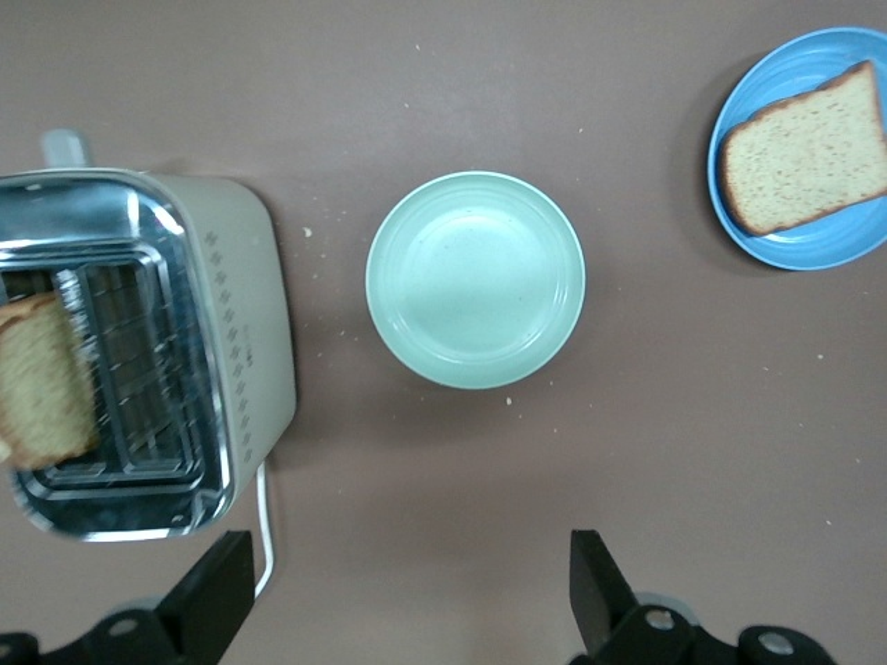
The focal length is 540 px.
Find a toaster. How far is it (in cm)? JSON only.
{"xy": [161, 263], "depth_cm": 32.6}
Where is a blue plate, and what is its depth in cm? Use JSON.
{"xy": [811, 58], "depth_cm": 45.6}
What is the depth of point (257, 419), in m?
0.42
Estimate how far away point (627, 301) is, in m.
0.52
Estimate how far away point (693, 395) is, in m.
0.54
